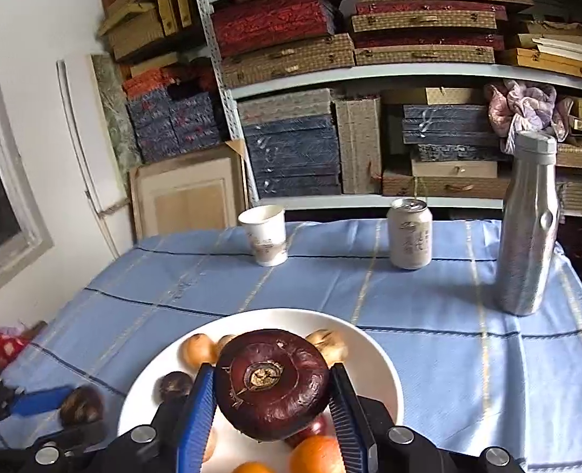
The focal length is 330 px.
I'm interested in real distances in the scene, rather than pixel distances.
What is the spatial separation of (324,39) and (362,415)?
4.238 feet

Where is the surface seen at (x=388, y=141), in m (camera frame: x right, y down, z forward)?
(0.420, -0.420, 1.371)

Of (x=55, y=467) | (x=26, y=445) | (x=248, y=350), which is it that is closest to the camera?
(x=55, y=467)

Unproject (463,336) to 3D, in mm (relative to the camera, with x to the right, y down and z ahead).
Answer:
(194, 104, 322)

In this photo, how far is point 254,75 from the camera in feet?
4.053

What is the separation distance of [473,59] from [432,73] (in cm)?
17.5

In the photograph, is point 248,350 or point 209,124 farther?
point 209,124

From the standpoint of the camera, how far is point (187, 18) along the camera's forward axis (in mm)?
1256

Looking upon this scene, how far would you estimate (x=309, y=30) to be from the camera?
40.35 inches

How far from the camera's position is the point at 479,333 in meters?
0.320

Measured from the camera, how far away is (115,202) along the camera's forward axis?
60.53 inches

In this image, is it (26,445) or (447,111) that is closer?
(26,445)

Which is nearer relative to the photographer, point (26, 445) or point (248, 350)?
point (248, 350)

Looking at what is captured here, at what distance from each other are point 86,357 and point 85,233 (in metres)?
1.204

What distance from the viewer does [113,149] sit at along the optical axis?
4.932ft

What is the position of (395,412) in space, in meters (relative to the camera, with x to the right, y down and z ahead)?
(0.084, 0.134, 0.224)

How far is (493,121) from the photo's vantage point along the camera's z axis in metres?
0.996

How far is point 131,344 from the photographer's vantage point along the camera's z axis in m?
0.410

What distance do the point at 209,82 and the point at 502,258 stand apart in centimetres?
151.1

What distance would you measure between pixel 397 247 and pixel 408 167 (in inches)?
37.67

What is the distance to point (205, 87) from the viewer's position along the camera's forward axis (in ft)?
4.895

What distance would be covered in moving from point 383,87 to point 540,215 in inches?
45.42

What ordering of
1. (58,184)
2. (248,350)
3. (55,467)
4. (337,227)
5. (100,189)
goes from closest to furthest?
(55,467)
(248,350)
(337,227)
(58,184)
(100,189)
